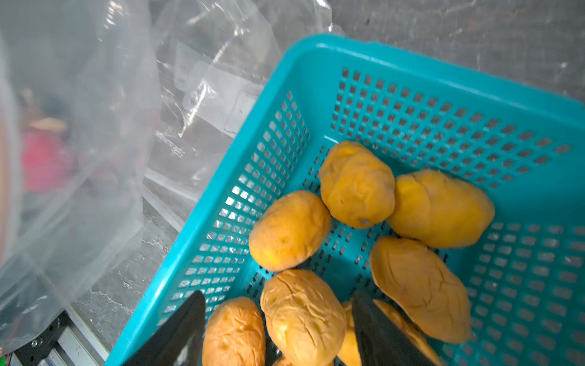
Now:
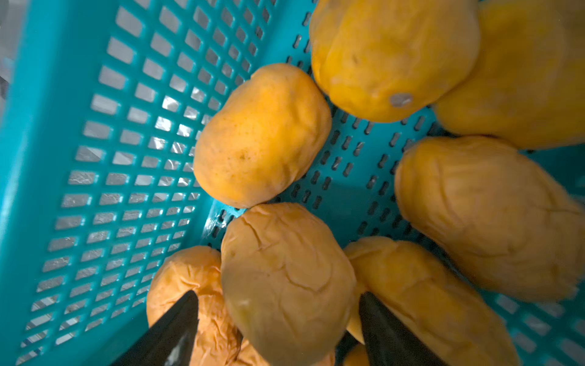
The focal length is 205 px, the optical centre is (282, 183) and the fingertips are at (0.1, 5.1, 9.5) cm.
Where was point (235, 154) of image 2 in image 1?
[280, 239]
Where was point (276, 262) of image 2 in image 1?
[302, 303]
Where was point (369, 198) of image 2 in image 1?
[356, 271]
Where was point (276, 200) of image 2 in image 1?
[297, 267]
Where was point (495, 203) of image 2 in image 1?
[415, 277]
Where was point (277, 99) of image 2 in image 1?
[304, 212]
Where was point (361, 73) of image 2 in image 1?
[345, 207]
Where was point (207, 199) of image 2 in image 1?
[247, 264]
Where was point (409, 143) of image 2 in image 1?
[379, 236]
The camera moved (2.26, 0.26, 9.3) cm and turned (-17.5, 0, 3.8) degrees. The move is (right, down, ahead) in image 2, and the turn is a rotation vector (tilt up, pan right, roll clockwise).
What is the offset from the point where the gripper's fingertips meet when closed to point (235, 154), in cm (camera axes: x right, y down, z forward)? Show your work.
Match in image 1: (280, 239)
Lens distortion: small
Corrected for the turn = (280, 239) rotated by (17.5, 0, -3.8) degrees = (282, 175)
Shift in x = 282 − 235 = 47 px
Pixels from centre = 282 − 282 = 0 px
Depth = (focal length × move right − pixels from centre × move ahead) ÷ shift = (205 × 2.26 − 0 × 9.3) ÷ 47 = (463.3 − 0) ÷ 47 = 463.3 ÷ 47 = 9.9 cm
Right of the camera = (x − centre x) × depth ÷ focal length = (235 − 282) × 9.9 ÷ 205 = -2.3 cm
Down from the camera = (y − centre y) × depth ÷ focal length = (154 − 183) × 9.9 ÷ 205 = -1.4 cm
From the fingertips = (right, down, depth) − fingertips = (-2.3, -1.4, 9.9) − (0.1, 5.1, 9.5) = (-2.4, -6.5, 0.4) cm
Between the fingers? no
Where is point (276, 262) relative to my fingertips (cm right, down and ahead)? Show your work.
Match in image 1: (302, 303)
Lens distortion: small, but non-square pixels can throw off triangulation
Estimated depth ≈ 8.9 cm
Right of the camera ≈ -0.3 cm
Down from the camera ≈ 3.2 cm
From the fingertips = (right, down, depth) − fingertips = (-0.3, 3.2, 8.9) − (0.1, 5.1, 9.5) = (-0.4, -1.9, -0.6) cm
Between the fingers? no
